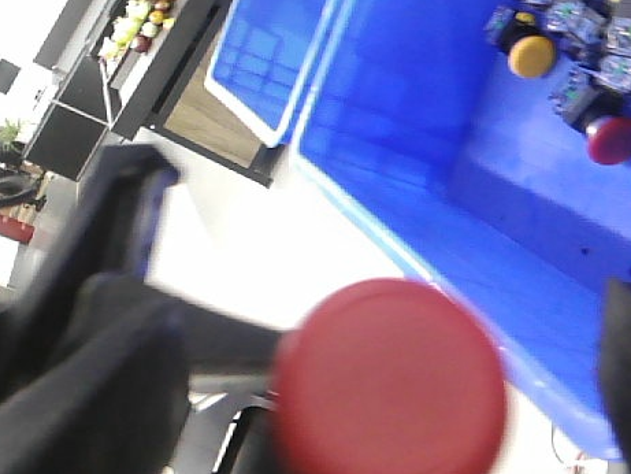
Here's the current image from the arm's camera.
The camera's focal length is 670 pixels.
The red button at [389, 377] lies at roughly ninety-five millimetres from the camera.
